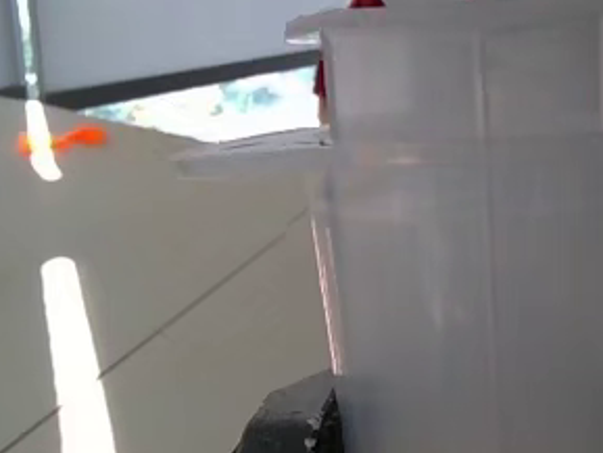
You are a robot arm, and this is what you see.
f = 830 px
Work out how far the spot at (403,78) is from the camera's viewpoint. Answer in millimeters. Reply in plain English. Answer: The distance between the lens and the spot at (403,78) is 77 millimeters.
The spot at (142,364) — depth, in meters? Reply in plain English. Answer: The distance between the lens and the spot at (142,364) is 0.397 meters.
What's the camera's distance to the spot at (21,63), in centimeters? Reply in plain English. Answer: Looking through the camera, the spot at (21,63) is about 110.4 centimeters away.
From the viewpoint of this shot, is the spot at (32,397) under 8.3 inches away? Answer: No.
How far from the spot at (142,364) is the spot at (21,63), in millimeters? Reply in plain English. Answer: A straight line from the spot at (21,63) to the spot at (142,364) would be 799 millimeters long.
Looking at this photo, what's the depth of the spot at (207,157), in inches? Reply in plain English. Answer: The z-distance from the camera to the spot at (207,157) is 3.5 inches.
